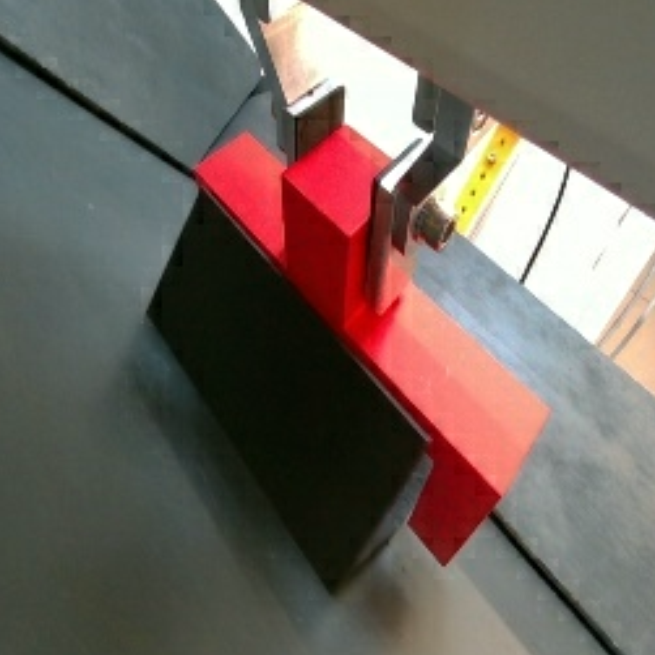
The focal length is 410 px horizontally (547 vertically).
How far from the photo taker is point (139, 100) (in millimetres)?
428

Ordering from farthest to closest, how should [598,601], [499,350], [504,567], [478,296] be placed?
[478,296]
[499,350]
[598,601]
[504,567]

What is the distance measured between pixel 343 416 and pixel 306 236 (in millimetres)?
45

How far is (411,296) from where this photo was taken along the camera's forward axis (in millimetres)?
150

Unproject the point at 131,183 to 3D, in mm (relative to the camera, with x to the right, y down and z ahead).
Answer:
(-149, -82, 308)

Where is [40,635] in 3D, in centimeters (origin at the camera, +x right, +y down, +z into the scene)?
(-4.9, 4.0, 6.8)

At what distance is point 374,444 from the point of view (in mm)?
127

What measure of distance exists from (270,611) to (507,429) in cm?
8.2

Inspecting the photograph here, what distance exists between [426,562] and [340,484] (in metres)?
0.086

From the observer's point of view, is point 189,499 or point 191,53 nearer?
point 189,499

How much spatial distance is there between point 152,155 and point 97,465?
40.6cm

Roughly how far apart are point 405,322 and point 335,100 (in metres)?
0.061

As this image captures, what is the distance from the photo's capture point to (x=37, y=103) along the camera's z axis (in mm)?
294

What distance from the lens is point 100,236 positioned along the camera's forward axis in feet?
0.663

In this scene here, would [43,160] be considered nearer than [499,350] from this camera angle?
Yes

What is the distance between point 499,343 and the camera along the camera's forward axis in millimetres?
403

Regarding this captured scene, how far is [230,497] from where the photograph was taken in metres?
0.129

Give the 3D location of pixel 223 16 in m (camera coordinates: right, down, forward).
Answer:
(-0.142, -0.318, 0.553)

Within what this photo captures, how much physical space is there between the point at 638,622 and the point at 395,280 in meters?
0.297

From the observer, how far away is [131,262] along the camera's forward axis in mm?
206

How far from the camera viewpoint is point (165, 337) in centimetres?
17.2

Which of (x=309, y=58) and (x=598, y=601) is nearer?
(x=309, y=58)

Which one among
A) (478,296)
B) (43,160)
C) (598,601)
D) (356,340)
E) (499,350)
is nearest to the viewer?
(356,340)
